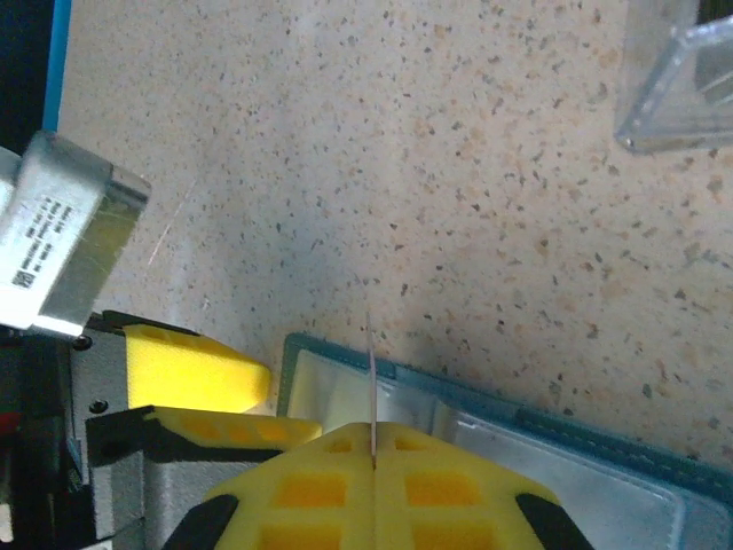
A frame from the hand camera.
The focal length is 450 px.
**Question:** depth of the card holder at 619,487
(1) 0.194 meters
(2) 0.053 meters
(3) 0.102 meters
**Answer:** (3)

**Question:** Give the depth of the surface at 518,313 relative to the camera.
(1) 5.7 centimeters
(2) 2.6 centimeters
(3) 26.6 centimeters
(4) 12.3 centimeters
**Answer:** (4)

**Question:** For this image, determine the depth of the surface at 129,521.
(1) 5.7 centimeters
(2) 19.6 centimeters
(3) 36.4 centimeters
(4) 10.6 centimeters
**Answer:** (4)

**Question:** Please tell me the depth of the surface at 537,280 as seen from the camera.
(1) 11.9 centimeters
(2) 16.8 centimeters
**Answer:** (1)

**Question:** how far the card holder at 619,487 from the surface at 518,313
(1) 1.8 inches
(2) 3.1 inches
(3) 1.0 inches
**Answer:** (1)

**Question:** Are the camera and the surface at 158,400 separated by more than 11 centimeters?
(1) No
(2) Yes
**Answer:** (2)

